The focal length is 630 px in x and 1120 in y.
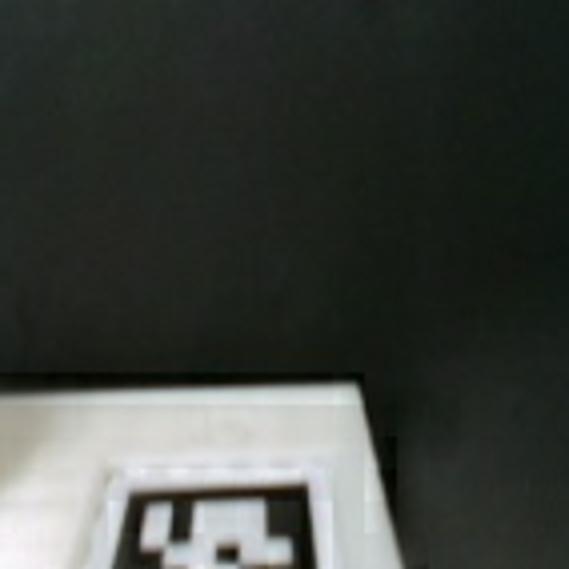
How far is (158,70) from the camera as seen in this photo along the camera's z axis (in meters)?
0.080

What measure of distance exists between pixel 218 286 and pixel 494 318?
37 millimetres

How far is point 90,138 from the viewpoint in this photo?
81mm

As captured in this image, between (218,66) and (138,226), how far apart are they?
16 millimetres

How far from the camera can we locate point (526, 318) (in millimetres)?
86

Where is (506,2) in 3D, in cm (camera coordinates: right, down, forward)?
(2.8, -2.0, 8.1)

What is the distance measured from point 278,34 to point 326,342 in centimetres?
2.4

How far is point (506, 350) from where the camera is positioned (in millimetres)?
87

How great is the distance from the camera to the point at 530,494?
0.294 feet

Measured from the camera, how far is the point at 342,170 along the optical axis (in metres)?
0.083

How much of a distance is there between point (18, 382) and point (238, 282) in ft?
0.100

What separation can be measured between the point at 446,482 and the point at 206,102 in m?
0.044

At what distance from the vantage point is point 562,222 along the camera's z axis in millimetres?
85

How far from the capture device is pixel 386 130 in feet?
0.269

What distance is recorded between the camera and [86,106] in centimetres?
8.0

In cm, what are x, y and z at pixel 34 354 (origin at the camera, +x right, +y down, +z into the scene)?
(-3.3, 0.5, 8.4)

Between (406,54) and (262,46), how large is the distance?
18 millimetres

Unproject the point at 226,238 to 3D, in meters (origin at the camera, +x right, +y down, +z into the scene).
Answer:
(-0.008, -0.003, 0.083)
